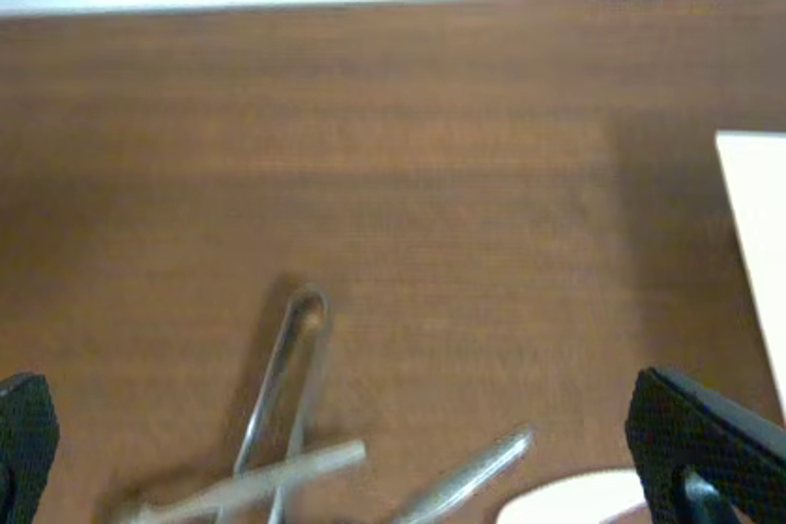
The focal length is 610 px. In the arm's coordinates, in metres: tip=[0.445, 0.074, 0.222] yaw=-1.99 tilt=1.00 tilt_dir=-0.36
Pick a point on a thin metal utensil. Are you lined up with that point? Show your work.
Thin metal utensil: at (289, 393)
Going straight down, the gripper lands at: (383, 504)
Gap right in the picture ~ -0.048 m
Gap up in the picture ~ 0.052 m
Picture right, in the arm's axes = (cos(yaw), sin(yaw)) = (cos(-1.99), sin(-1.99)) = (-0.407, -0.913)
Picture up, in the arm's axes = (-sin(yaw), cos(yaw)) = (0.913, -0.407)
Move = gap right * picture right + gap up * picture up = -0.048 * (-0.407, -0.913) + 0.052 * (0.913, -0.407) = (0.067, 0.023) m
Target = tip + move = (0.445, 0.074) + (0.067, 0.023) = (0.512, 0.097) m
Distance to move = sqrt(0.067**2 + 0.023**2) = 0.071 m
Lined up (within 0.02 m)? 0.071 >= 0.02, so no
